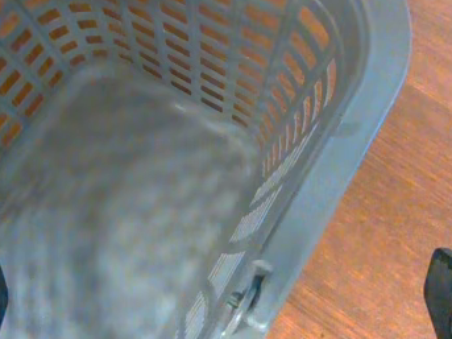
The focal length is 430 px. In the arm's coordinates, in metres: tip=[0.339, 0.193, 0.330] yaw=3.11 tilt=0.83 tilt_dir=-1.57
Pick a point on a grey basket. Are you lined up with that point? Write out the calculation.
Grey basket: at (61, 34)
Spot straight below the gripper: (222, 281)
Gap right in the image ≈ -0.166 m
Gap up in the image ≈ 0.233 m
Image right, in the arm's axes = (cos(yaw), sin(yaw)) = (cos(3.11), sin(3.11)) = (-1.000, 0.032)
Image up, in the arm's axes = (-sin(yaw), cos(yaw)) = (-0.032, -1.000)
Move = gap right × image right + gap up × image up = -0.166 × (-1.000, 0.032) + 0.233 × (-0.032, -1.000) = (0.159, -0.238) m
New position = tip + move = (0.339, 0.193) + (0.159, -0.238) = (0.498, -0.045) m
Length of the move = √(0.159² + (-0.238)²) = 0.286 m
Lined up (within 0.02 m)? 0.286 ≥ 0.02, so no
